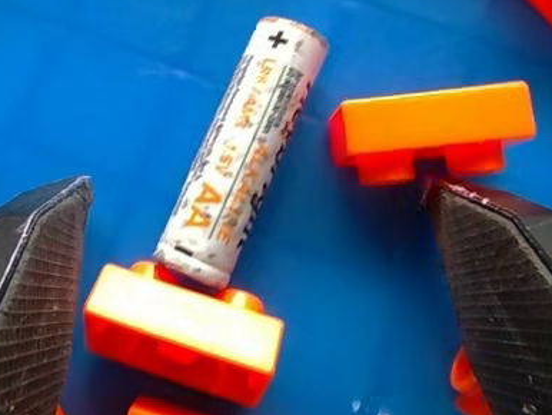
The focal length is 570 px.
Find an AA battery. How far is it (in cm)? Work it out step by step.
Location: (242, 152)
Opposite edges: (187, 275), (297, 22)
Apparent span = sqrt((297 - 187)^2 + (275 - 22)^2) = 276 px
True span ≈ 5.1 cm
Depth = focal length * true span / apparent span = 570 * 5.1 / 276 = 10.5 cm
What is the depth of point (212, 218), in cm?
10.1
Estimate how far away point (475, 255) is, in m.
0.085
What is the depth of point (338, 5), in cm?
12.4
